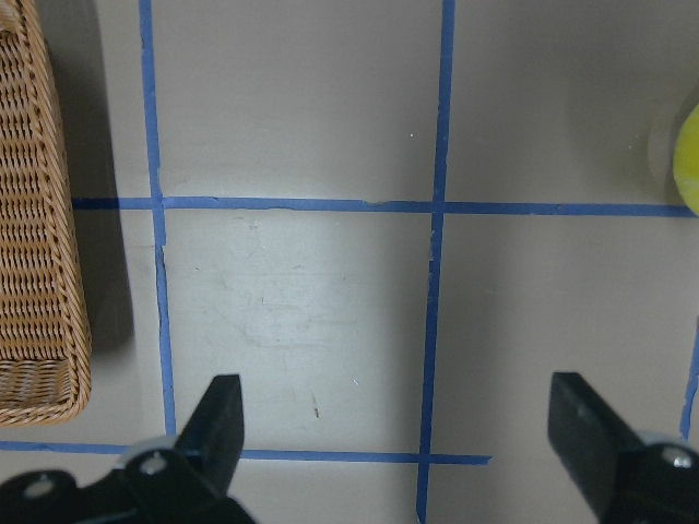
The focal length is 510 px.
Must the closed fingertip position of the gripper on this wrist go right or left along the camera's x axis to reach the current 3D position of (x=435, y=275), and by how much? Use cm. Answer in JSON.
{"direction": "right", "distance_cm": 5.6}

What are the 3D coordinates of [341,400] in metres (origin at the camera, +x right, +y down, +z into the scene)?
(-0.016, 0.130, 0.474)

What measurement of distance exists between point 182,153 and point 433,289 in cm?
24.3

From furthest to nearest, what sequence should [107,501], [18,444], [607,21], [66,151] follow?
[18,444] → [66,151] → [607,21] → [107,501]

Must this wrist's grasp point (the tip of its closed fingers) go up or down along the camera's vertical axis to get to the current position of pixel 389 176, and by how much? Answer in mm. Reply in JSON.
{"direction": "up", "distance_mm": 109}

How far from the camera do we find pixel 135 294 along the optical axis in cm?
45.6

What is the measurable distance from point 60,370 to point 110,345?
0.145 ft

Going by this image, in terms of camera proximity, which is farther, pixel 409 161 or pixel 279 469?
pixel 279 469

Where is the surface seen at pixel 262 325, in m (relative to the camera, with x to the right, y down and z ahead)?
(-0.086, 0.059, 0.460)

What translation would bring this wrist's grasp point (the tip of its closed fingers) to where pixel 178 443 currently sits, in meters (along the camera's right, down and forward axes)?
(-0.050, 0.001, -0.050)

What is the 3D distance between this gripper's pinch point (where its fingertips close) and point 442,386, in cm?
32.6

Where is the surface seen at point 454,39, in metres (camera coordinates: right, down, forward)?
(0.077, -0.175, 0.406)

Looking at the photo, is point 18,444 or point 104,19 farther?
point 18,444

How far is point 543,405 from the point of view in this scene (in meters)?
0.471

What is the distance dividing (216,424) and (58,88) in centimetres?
41.2

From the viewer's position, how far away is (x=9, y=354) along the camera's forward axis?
457mm

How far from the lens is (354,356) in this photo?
1.524 ft

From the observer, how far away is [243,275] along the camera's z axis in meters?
0.451

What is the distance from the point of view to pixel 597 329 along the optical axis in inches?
17.86

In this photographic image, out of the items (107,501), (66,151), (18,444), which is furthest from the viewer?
(18,444)

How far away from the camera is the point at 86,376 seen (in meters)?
0.406

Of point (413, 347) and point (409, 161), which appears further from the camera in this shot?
point (413, 347)

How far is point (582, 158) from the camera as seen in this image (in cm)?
42.3

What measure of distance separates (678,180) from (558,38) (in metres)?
0.147

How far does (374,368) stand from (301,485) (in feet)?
0.459

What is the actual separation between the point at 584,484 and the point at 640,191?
373mm

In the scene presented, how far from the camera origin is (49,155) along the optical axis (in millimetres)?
374
